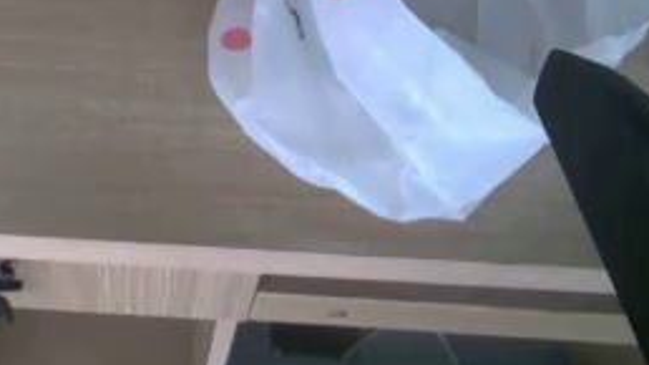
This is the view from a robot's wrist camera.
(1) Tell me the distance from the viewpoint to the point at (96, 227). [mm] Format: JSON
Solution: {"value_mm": 412}
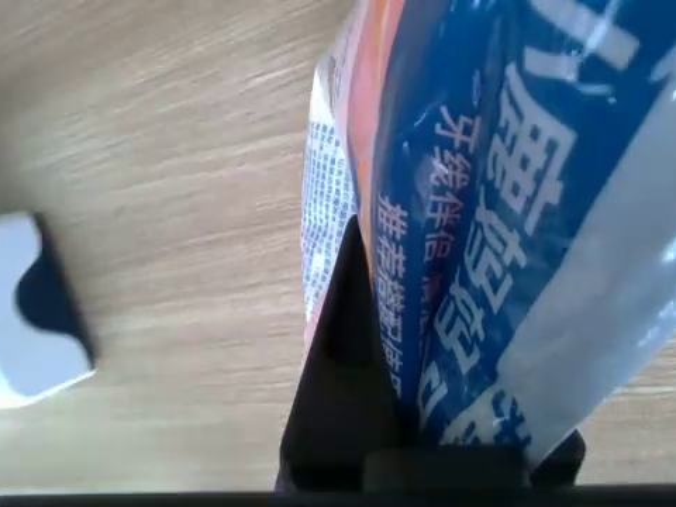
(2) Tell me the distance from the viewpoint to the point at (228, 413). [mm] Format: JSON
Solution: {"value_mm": 276}
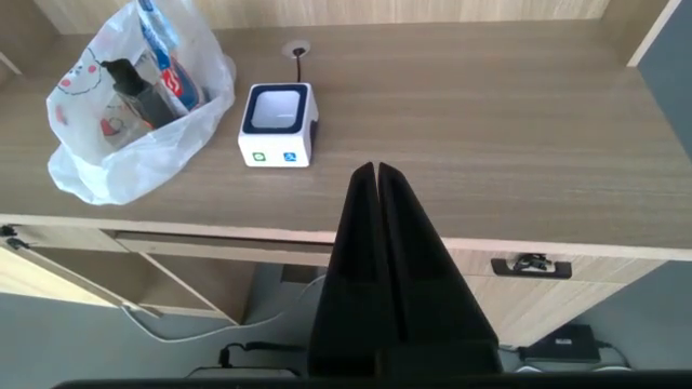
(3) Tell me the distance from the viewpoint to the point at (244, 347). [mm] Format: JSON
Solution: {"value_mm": 1049}
